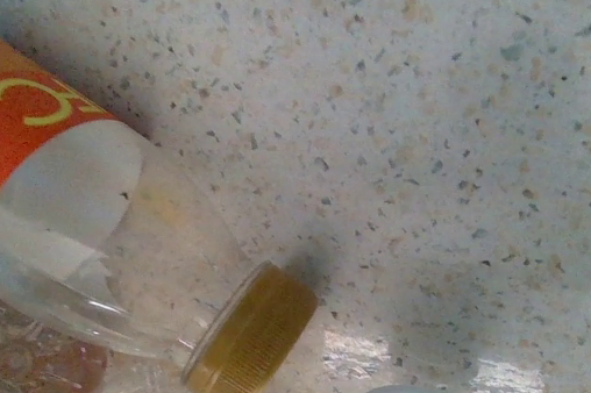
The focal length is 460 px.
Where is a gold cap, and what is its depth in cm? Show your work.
Pixel: (261, 328)
Edges: (223, 322), (283, 360)
Apparent span = sqrt((283 - 223)^2 + (360 - 322)^2) = 71 px
Real span ≈ 1.7 cm
Distance from the camera = focal length * real span / apparent span = 460 * 1.7 / 71 = 11.0 cm
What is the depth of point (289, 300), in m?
0.115
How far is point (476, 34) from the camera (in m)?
0.104
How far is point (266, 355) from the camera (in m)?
0.107
